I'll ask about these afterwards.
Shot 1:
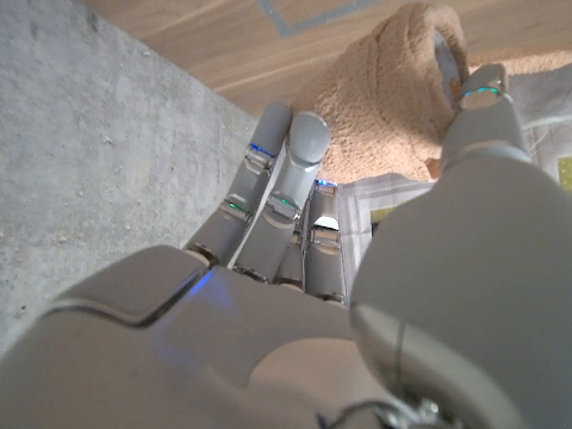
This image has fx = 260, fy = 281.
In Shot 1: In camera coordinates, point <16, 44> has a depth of 34 cm.
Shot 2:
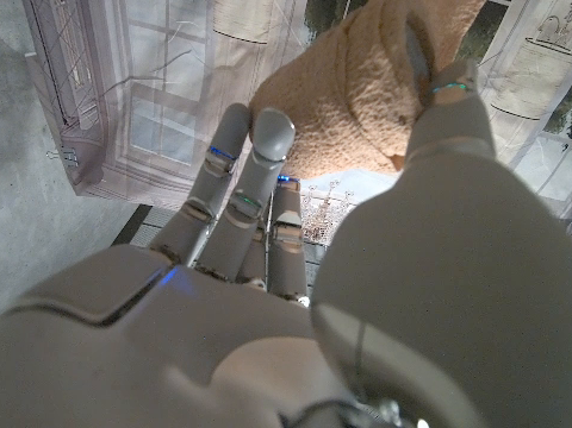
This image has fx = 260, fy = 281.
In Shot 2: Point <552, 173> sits 64 cm from the camera.
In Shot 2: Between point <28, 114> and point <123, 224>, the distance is 90 cm.
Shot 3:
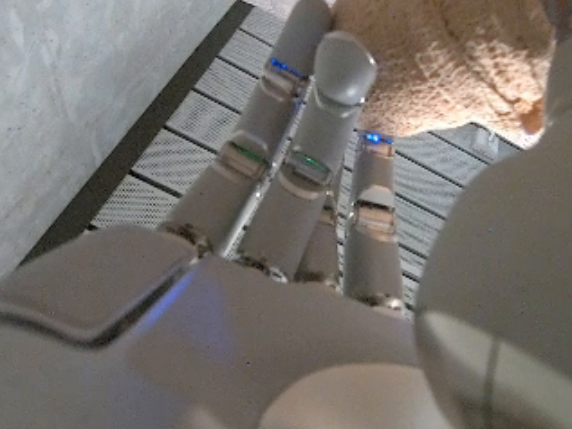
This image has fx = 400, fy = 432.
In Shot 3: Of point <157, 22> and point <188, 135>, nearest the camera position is point <157, 22>.
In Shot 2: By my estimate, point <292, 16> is 52 cm from the camera.
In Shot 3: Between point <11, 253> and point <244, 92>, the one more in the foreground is point <11, 253>.
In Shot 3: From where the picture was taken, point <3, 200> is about 99 cm away.
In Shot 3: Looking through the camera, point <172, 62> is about 147 cm away.
